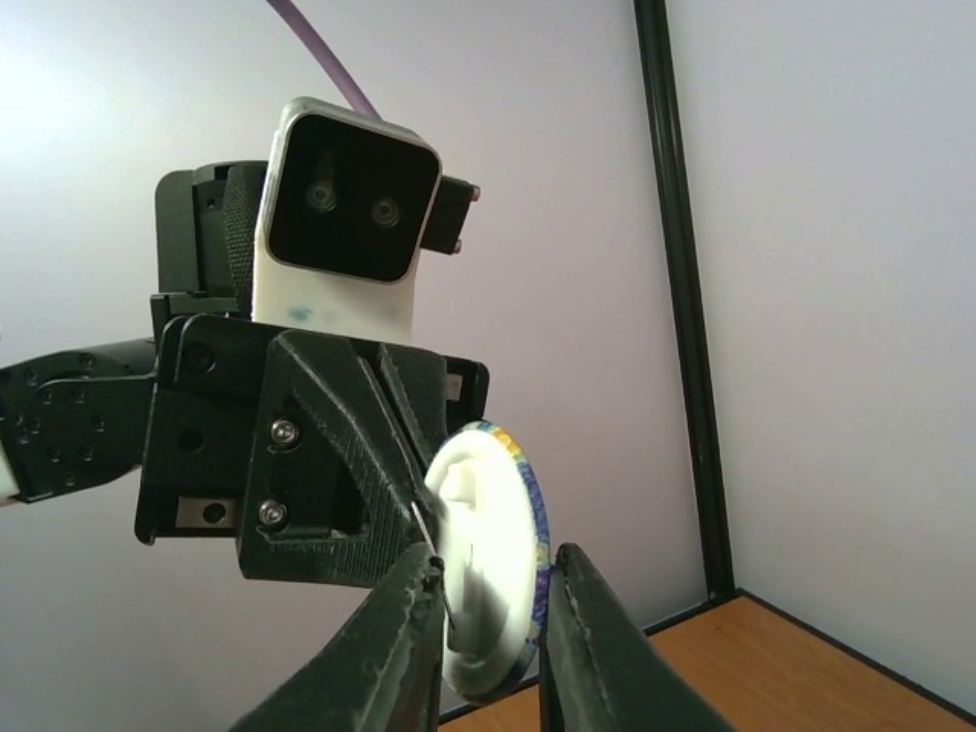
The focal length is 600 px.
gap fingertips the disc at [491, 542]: 0.2 inches
